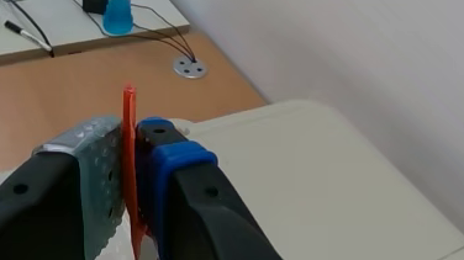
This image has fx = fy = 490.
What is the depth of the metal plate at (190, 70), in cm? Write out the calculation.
Real size ≈ 7.6 cm
Edge pixels: (173, 65), (207, 71)
Apparent size = √((207 − 173)² + (71 − 65)²) = 35 px
Depth = focal length × real size / apparent size = 490 × 7.6 / 35 = 106.4 cm
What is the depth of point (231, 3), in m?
1.050
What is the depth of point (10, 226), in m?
0.078
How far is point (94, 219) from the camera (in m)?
0.112
